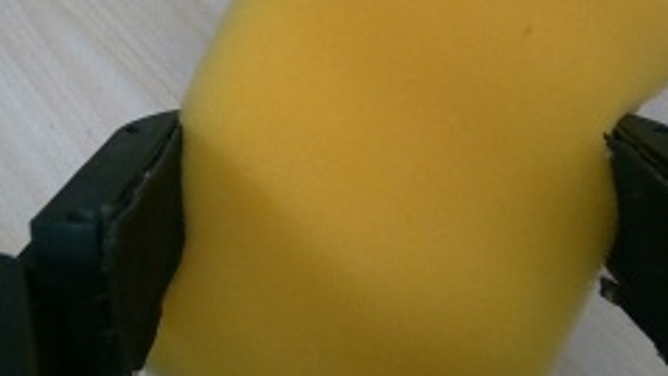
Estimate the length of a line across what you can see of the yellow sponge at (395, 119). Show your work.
Actual size ≈ 6.7 cm
Opposite edges: (222, 30), (611, 230)
Apparent size = √((611 − 222)² + (230 − 30)²) = 437 px
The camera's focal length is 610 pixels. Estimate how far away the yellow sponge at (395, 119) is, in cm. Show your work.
Depth = focal length × actual size ÷ apparent size = 610 × 6.7 ÷ 437 = 9.4 cm
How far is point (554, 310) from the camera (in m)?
0.09
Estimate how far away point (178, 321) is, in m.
0.10
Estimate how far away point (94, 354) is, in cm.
6.9
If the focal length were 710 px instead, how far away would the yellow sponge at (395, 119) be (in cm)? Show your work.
Depth = focal length × actual size ÷ apparent size = 710 × 6.7 ÷ 437 = 10.9 cm
